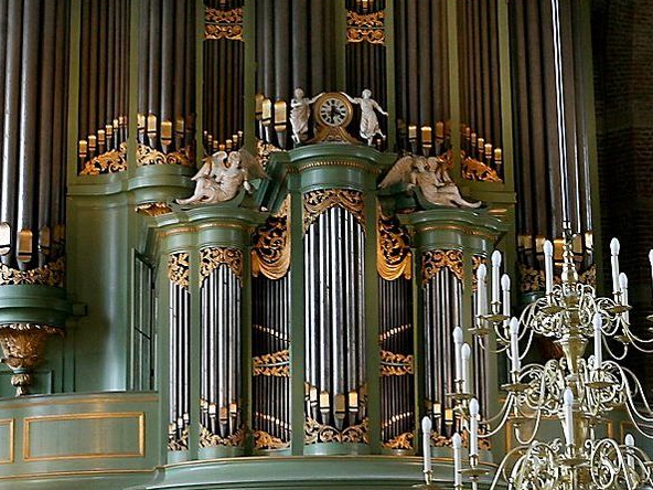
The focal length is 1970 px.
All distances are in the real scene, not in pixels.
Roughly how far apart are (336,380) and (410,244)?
151cm

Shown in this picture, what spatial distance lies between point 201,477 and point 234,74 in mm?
4372

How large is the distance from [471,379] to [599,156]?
19.0 ft

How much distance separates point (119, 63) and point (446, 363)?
4.66 metres

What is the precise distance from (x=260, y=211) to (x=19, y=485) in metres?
3.23

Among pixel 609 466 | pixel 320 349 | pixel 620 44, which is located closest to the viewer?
pixel 609 466

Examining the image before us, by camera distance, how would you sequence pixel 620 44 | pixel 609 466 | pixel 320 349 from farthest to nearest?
pixel 620 44 → pixel 320 349 → pixel 609 466

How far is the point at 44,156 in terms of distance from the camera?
19048mm

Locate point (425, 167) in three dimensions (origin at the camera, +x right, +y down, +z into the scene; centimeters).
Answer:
(90, -71, 1806)

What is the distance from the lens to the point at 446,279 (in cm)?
1761

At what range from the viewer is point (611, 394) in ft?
39.2

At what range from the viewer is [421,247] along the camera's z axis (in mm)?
17739

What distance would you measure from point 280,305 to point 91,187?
270 cm

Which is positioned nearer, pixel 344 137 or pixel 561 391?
pixel 561 391

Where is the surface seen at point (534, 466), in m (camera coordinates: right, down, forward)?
(1.26, 1.34, 11.97)

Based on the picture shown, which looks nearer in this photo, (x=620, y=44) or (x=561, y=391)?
(x=561, y=391)

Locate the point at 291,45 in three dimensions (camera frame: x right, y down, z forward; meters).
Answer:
(-0.34, -1.92, 19.09)

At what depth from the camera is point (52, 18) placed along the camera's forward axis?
19425mm

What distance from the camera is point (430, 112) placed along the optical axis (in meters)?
19.1

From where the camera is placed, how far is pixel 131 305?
1874 centimetres

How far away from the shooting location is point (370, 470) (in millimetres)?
16807

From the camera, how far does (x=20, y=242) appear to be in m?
18.7

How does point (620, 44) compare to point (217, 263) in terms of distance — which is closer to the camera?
point (217, 263)
